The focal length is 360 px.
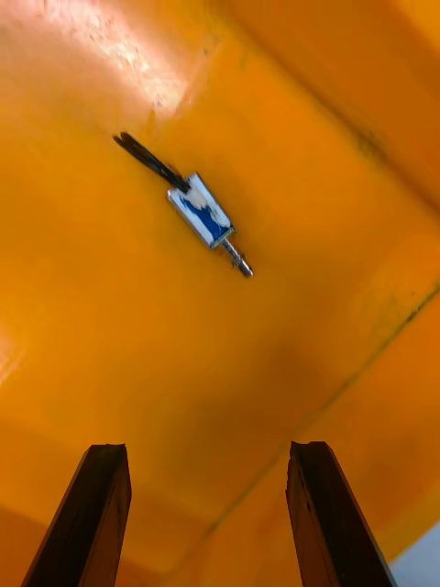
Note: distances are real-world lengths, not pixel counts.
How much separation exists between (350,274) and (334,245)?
0.058 feet

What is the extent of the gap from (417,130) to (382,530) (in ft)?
0.51

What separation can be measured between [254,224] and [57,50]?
0.345 ft

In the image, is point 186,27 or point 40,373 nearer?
point 186,27

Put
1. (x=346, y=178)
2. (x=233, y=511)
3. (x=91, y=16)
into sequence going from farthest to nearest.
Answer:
(x=233, y=511), (x=346, y=178), (x=91, y=16)

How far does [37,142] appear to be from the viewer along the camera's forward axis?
14.8cm

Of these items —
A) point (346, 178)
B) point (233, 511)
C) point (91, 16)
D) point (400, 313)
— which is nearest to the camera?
point (91, 16)

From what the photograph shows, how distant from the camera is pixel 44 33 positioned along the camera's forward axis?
137 mm

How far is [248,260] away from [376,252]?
0.06 meters

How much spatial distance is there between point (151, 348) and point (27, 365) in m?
0.06

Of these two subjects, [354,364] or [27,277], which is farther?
[354,364]

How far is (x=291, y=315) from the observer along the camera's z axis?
7.10 inches

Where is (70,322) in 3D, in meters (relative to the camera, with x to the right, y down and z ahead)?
(-0.068, 0.018, 0.172)

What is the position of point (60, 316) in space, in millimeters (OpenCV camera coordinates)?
(-72, 15, 171)

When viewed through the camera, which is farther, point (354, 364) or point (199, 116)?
point (354, 364)

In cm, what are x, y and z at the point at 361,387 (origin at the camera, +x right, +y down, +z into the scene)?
(8.0, 5.5, 19.0)

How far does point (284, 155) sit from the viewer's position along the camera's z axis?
15.8 cm

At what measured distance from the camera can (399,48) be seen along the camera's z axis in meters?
0.10

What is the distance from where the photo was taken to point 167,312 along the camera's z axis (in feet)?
0.57

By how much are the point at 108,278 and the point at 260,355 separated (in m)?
0.09

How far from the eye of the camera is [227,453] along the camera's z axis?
203 millimetres

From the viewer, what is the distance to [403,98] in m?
0.12

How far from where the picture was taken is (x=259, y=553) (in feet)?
0.59
